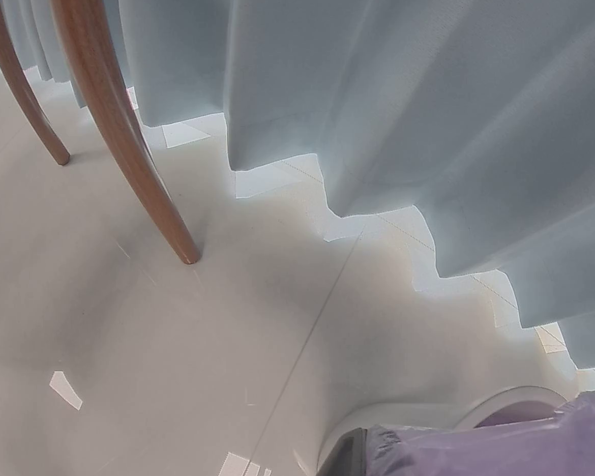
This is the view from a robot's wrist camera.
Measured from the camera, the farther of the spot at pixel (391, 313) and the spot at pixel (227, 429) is the spot at pixel (391, 313).
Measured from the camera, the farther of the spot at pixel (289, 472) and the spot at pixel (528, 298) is the spot at pixel (528, 298).
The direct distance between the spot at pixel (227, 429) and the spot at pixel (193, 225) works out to 11.0 inches.
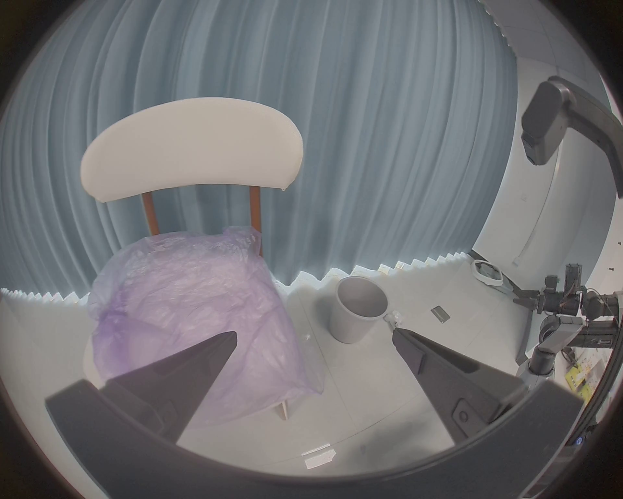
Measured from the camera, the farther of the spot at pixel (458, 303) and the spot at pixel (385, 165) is the spot at pixel (458, 303).
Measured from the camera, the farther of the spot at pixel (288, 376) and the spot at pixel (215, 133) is the spot at pixel (215, 133).
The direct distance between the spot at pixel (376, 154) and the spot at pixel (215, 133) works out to 28.0 inches.
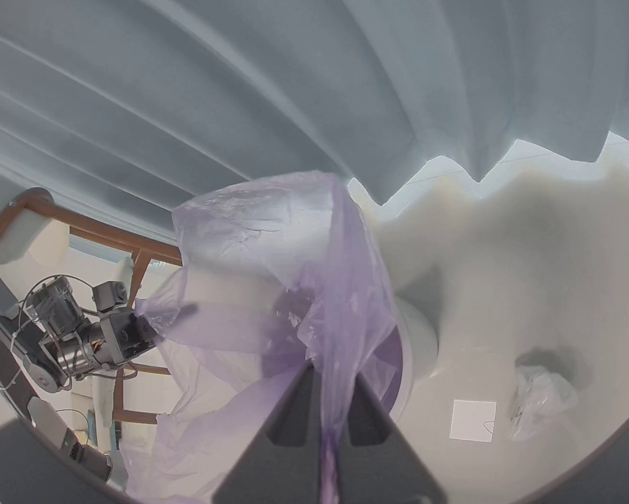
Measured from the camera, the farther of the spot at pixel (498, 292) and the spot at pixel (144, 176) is the spot at pixel (144, 176).
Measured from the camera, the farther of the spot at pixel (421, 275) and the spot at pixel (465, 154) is the spot at pixel (421, 275).
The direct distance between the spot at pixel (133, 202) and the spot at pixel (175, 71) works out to 21.1 inches.
